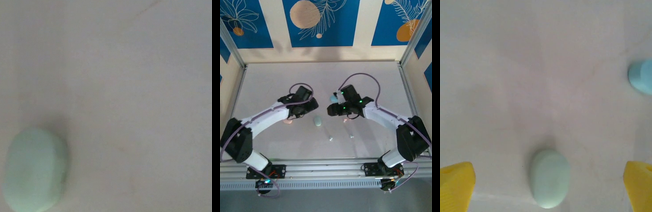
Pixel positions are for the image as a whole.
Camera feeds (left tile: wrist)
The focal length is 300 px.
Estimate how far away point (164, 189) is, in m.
0.183
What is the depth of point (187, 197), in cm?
17.6
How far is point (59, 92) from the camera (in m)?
0.222
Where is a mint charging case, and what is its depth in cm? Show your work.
Position in the image: (35, 171)
Endpoints: (5, 167), (67, 175)
Apparent size = √((67 - 5)² + (175 - 167)²) = 63 px
True size ≈ 4.6 cm
Distance = focal length × true size / apparent size = 300 × 4.6 / 63 = 21.9 cm
